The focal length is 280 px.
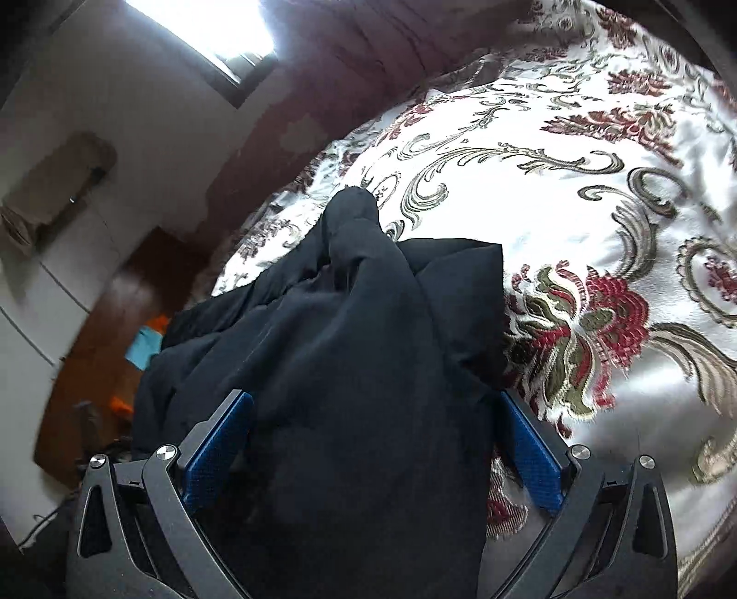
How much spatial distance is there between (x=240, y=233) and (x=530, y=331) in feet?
3.849

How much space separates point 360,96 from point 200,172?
85.8cm

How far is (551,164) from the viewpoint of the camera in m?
0.131

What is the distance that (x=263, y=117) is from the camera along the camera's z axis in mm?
911

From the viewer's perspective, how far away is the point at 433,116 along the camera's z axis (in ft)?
0.882

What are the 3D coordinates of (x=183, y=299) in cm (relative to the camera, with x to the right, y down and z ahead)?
(-96.5, -5.0, 122.4)

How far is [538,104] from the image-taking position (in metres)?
0.225

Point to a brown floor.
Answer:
(115, 332)

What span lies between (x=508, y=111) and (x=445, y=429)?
11.67 inches

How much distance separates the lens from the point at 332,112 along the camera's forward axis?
0.876 meters

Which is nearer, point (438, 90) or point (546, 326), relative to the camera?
point (546, 326)

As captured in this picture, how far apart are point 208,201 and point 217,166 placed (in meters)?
0.215

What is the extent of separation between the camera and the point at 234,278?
1.771ft

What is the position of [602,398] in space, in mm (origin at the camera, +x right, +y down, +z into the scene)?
(74, 28, 64)

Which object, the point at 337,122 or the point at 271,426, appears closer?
the point at 271,426

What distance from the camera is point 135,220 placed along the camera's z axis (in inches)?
44.37

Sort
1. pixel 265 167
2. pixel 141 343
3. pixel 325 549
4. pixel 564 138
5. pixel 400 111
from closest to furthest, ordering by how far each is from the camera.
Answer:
pixel 325 549
pixel 564 138
pixel 400 111
pixel 141 343
pixel 265 167

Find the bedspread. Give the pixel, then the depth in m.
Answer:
[576,208], 0.105 m

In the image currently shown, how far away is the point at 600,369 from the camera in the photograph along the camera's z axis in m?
0.069
